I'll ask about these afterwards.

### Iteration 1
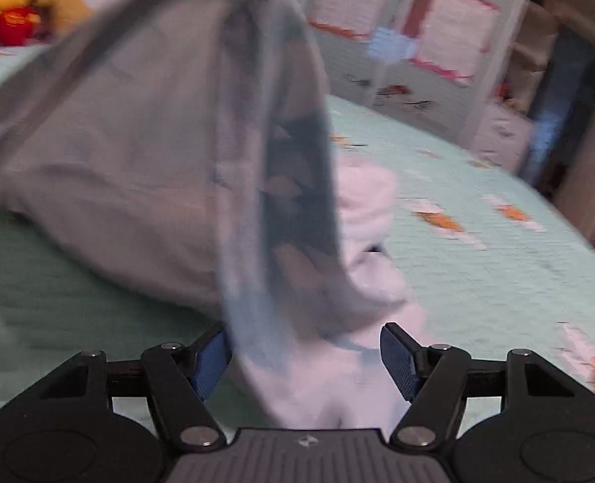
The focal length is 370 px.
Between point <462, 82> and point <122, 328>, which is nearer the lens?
point <122, 328>
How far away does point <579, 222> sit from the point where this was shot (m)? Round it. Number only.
2.1
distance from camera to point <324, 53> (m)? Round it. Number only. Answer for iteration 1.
2.2
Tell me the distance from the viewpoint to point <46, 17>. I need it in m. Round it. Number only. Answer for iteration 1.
0.9

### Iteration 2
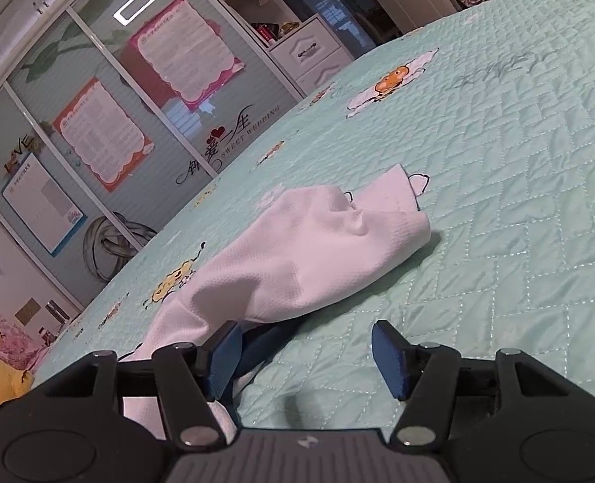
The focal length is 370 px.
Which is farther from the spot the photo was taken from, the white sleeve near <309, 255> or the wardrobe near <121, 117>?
wardrobe

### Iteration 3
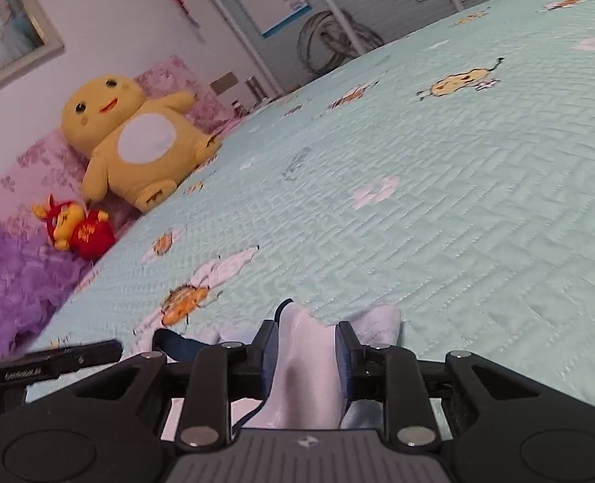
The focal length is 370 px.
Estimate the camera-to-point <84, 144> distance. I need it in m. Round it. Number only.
1.1
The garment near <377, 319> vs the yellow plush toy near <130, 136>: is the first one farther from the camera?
No
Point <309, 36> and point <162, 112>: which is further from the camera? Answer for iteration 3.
point <309, 36>
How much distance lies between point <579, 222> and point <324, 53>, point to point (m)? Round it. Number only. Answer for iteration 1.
2.2

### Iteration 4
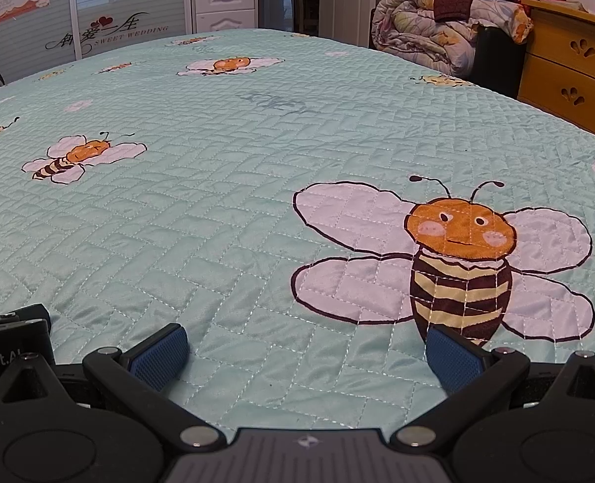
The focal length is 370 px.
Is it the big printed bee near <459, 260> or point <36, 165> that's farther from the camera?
point <36, 165>
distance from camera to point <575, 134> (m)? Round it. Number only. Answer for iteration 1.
2.7
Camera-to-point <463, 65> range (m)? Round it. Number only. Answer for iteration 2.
0.4
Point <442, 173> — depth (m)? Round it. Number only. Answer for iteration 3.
0.3
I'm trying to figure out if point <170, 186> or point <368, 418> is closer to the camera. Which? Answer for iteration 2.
point <368, 418>
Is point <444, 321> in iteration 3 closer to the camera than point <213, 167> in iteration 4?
Yes
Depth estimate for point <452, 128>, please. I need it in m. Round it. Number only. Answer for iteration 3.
0.3
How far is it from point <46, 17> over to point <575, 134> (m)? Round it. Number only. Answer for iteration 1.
4.1
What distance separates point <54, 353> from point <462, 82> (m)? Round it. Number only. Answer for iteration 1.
2.4
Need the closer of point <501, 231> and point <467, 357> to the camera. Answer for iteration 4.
point <467, 357>
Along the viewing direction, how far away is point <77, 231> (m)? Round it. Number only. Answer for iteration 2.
2.1
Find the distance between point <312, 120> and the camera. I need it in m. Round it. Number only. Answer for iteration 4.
0.3
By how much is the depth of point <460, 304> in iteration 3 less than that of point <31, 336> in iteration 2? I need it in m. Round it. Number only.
1.4
